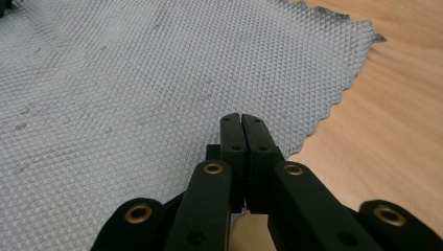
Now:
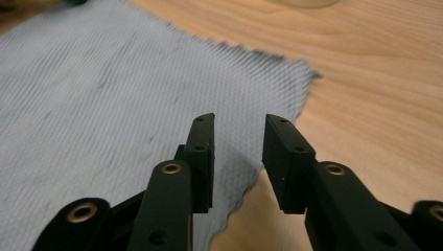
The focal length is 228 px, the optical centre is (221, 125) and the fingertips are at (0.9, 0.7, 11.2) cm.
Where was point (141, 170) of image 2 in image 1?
[201, 111]
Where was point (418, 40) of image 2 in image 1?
out of view
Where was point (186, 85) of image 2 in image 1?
[243, 34]
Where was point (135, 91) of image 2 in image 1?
[191, 35]
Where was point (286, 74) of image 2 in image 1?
[348, 34]
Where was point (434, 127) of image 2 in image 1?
out of view
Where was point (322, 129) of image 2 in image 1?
[380, 90]
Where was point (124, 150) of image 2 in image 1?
[182, 89]
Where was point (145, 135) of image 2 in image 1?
[203, 77]
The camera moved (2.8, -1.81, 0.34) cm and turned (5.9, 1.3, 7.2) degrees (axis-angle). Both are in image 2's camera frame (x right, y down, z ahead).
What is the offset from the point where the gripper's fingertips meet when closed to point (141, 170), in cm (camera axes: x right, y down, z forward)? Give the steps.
Same point in image 1: (201, 111)
Lens distortion: small
With the camera's turn undone = (201, 111) rotated by (-5.9, -1.3, -7.2) degrees = (196, 137)
Parallax in x = 196 - 141 = 55 px
Pixels from centre = 196 - 221 = -25 px
Depth = (focal length × move right - pixels from centre × move ahead) / parallax = (228 × 2.8 - (-25) × 0.34) / 55 = (638.4 - (-8.5)) / 55 = 646.9 / 55 = 11.8 cm
Right of the camera = (x - centre x) × depth / focal length = (141 - 221) × 11.8 / 228 = -4.1 cm
Down from the camera = (y - centre y) × depth / focal length = (170 - 125) × 11.8 / 228 = 2.3 cm
From the fingertips = (right, down, depth) - fingertips = (-4.1, 2.3, 11.8) - (0.9, 0.7, 11.2) = (-5.0, 1.6, 0.6) cm
Between the fingers? maybe
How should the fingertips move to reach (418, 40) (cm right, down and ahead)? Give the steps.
Same point in image 1: out of view, so can't triangulate
Depth ≈ 16.3 cm
Right of the camera = (x - centre x) × depth / focal length = (418 - 221) × 16.3 / 228 = 14.1 cm
Down from the camera = (y - centre y) × depth / focal length = (40 - 125) × 16.3 / 228 = -6.1 cm
From the fingertips = (right, down, depth) - fingertips = (14.1, -6.1, 16.3) - (0.9, 0.7, 11.2) = (13.2, -6.8, 5.1) cm
Between the fingers? no
